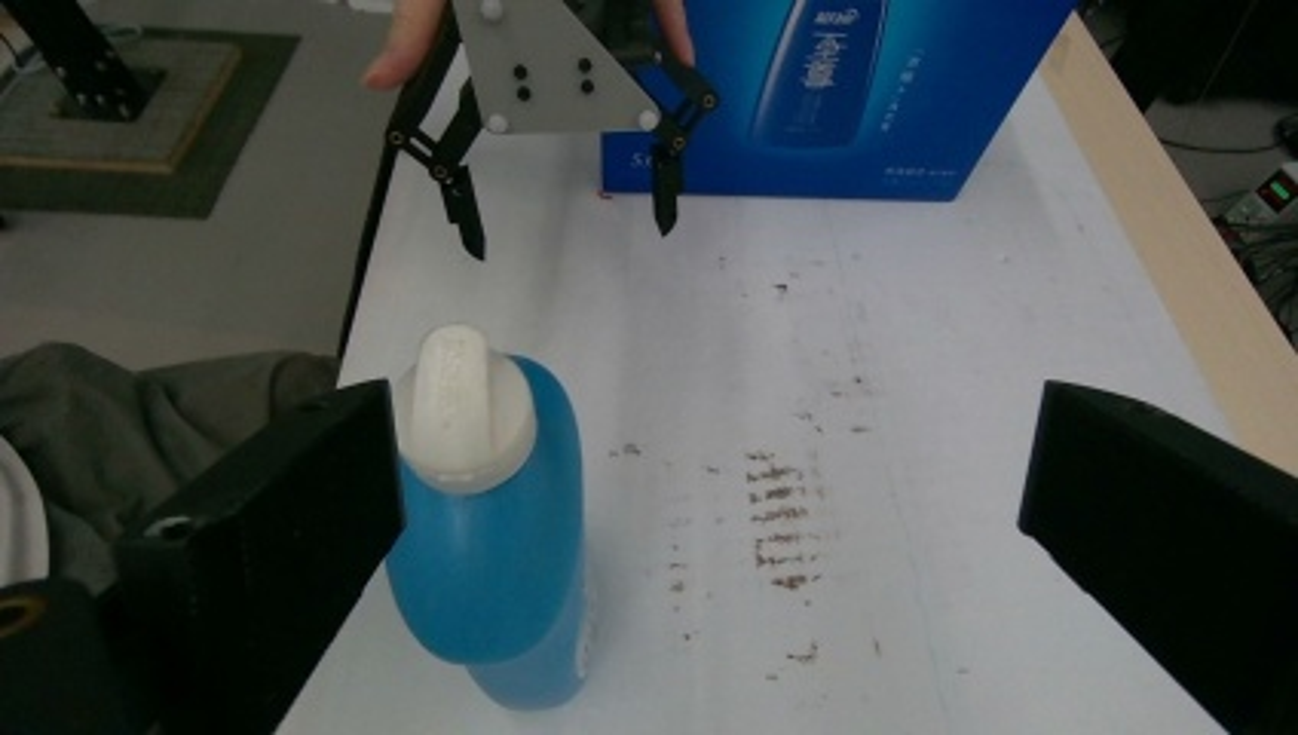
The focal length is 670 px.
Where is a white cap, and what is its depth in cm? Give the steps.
Pixel: (460, 396)
Endpoints: (410, 465), (514, 361)
Span in pixels = √((514 − 410)² + (465 − 361)²) = 147 px
True span ≈ 3.3 cm
Distance from the camera = focal length × true span / span in pixels = 670 × 3.3 / 147 = 15.0 cm
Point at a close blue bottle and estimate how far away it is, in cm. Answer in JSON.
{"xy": [488, 549], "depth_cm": 15.8}
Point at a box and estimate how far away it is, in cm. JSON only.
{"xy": [867, 84], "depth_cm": 38.0}
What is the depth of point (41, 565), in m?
0.370
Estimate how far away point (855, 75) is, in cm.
37.5
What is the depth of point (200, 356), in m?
1.142
